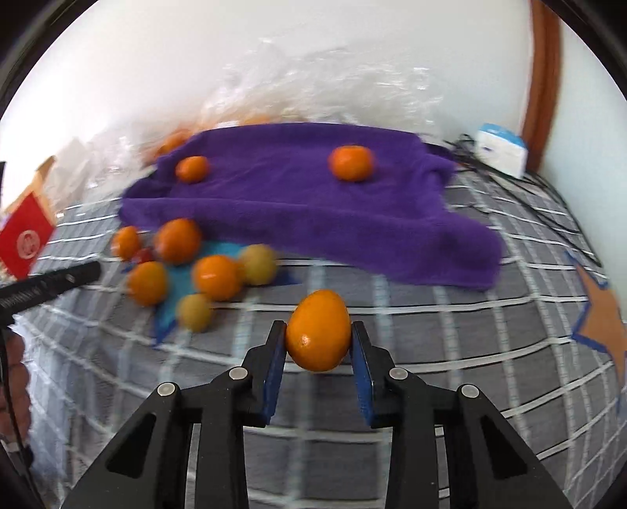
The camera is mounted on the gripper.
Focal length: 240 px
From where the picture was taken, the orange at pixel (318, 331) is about 102mm away.
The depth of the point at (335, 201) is 213mm.
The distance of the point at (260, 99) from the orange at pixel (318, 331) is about 420mm.
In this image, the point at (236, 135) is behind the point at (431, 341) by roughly 182mm.
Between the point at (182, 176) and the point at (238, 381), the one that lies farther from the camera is the point at (182, 176).
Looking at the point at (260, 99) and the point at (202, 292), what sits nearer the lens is the point at (202, 292).
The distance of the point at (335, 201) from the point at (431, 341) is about 144mm.
